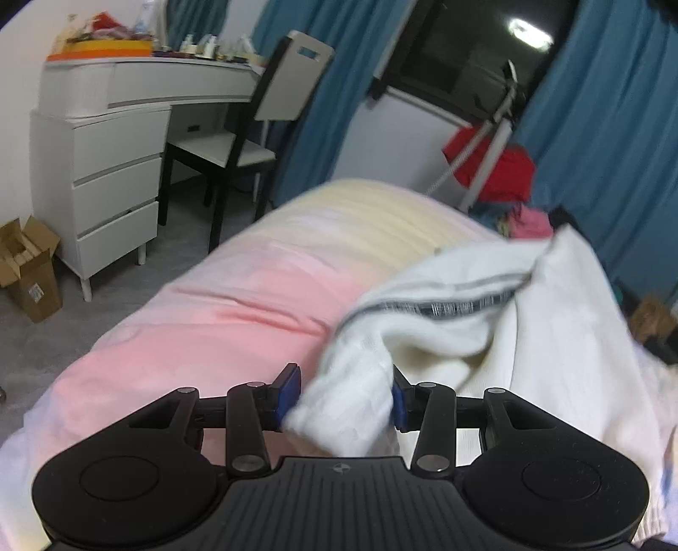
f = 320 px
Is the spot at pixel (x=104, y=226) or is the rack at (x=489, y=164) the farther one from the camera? the rack at (x=489, y=164)
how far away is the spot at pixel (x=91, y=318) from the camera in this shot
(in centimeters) about 87.1 centimeters
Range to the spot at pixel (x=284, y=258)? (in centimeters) about 32.6 centimeters
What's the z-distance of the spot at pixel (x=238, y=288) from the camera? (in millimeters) about 276 millimeters
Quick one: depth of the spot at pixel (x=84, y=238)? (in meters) about 0.776 meters
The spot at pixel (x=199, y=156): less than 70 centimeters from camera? no
